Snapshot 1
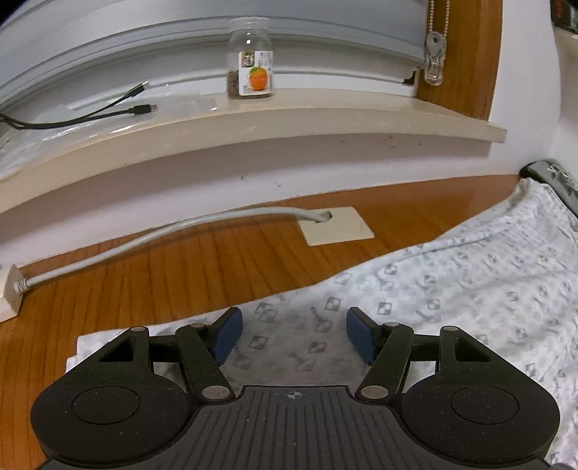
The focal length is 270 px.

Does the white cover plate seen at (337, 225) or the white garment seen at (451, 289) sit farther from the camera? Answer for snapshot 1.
Looks like the white cover plate.
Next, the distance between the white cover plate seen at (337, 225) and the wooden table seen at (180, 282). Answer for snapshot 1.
I get 157 mm.
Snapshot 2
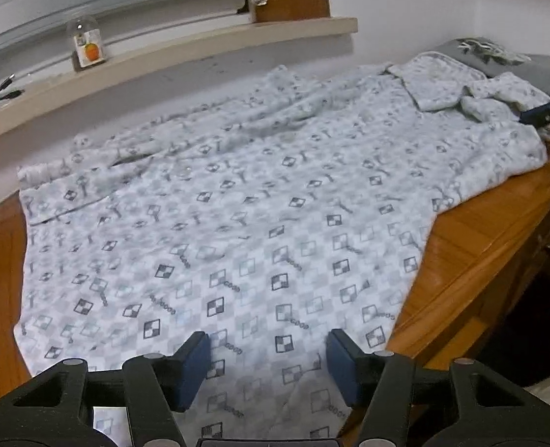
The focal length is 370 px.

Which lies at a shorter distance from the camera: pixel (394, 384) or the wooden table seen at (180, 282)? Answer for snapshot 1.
Pixel (394, 384) is closest.
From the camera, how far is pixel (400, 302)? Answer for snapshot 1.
Pixel (400, 302) sits about 173 mm away.
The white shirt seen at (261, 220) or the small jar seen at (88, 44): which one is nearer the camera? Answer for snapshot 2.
Going with the white shirt.
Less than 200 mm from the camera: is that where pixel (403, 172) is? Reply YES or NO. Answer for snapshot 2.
NO
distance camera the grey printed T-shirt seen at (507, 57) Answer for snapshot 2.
614 mm, roughly.
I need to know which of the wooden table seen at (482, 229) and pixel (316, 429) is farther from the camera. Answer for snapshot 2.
The wooden table seen at (482, 229) is farther.
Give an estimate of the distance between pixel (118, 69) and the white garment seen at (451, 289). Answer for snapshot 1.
roughly 388 mm
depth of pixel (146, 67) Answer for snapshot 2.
It's 399 mm away.
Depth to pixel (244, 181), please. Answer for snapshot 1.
Roughly 269 mm.
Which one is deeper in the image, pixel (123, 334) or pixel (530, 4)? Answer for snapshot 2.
Pixel (530, 4) is more distant.
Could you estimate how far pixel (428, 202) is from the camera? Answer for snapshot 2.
It's 243 mm away.
